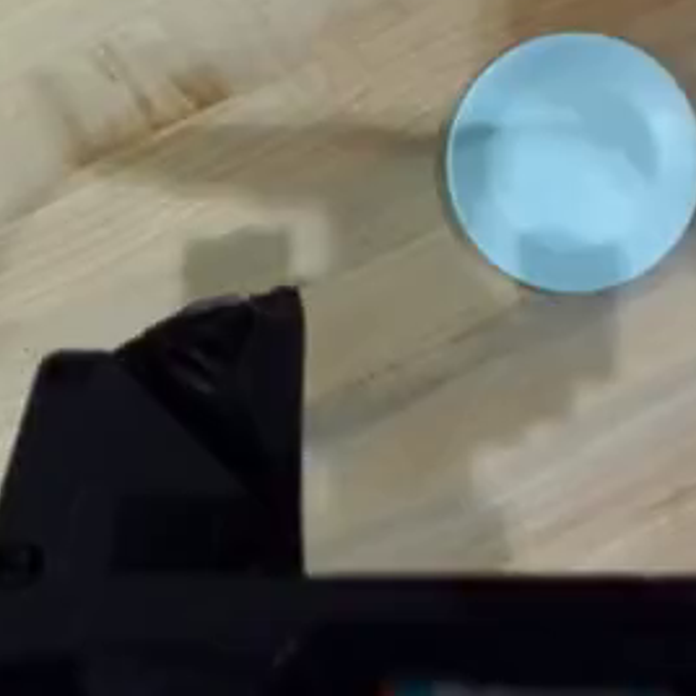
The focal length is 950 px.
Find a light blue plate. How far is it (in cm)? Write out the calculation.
Position in the image: (577, 164)
Opposite edges: (481, 255), (667, 70)
Apparent size = √((667 − 481)² + (255 − 70)²) = 262 px
Actual size ≈ 11.7 cm
Distance from the camera = focal length × actual size ÷ apparent size = 950 × 11.7 ÷ 262 = 42.4 cm
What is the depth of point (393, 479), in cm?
42.6
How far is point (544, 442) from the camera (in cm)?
42.9
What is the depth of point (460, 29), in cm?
42.3
